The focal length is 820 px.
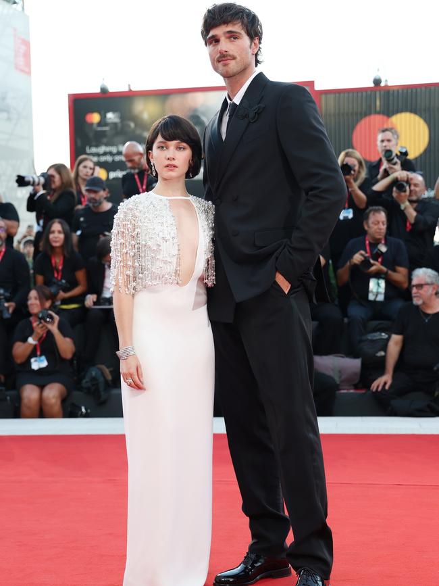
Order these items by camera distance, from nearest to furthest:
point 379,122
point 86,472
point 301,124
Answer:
1. point 301,124
2. point 86,472
3. point 379,122

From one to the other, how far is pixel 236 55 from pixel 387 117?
9.96 metres

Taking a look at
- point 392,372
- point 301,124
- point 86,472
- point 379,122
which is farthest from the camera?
point 379,122

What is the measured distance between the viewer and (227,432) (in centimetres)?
276

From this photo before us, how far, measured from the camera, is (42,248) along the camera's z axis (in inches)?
266

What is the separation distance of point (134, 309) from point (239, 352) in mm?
378

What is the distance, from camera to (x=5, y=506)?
12.0ft

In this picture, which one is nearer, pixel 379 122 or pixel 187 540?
pixel 187 540

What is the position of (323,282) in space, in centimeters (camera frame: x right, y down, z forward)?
(35, -4, 272)

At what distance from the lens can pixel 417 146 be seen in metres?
12.1

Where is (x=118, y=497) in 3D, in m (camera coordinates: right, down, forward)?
(-0.46, 0.94, 3.76)

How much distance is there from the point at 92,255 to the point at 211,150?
14.7ft

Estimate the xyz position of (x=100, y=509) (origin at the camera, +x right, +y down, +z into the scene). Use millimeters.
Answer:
(-512, 937, 3539)

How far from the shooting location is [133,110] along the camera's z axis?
42.2 feet

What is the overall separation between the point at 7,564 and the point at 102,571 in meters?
0.36

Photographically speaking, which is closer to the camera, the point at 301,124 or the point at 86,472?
the point at 301,124

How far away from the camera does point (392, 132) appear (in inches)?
269

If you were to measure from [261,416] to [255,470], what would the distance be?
0.18m

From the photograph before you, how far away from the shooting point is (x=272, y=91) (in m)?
2.61

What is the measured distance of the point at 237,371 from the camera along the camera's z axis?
2697 mm

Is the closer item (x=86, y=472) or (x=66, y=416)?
(x=86, y=472)

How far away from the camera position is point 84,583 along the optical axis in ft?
8.57

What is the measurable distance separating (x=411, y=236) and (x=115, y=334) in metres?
2.54
